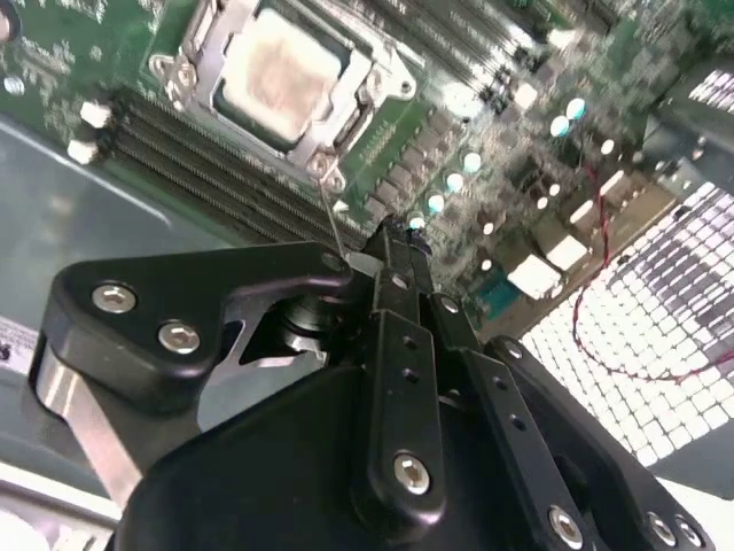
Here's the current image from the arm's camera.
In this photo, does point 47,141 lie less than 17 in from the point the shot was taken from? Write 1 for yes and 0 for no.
1

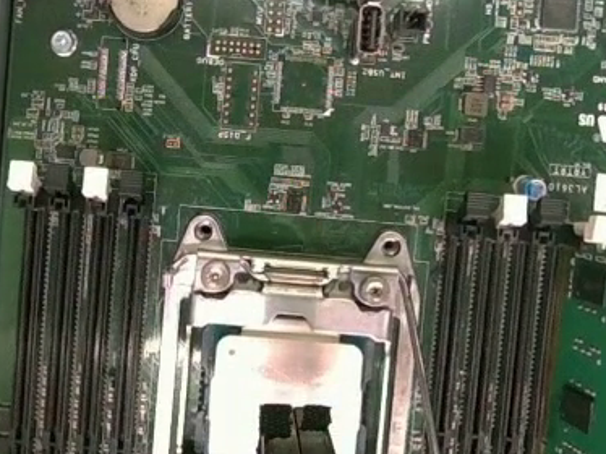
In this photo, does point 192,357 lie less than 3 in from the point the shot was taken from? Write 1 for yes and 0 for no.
0

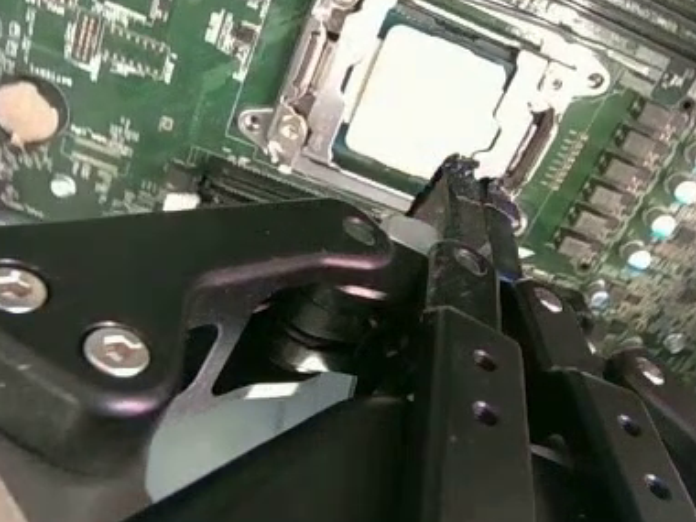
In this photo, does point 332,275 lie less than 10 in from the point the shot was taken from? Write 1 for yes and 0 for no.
1

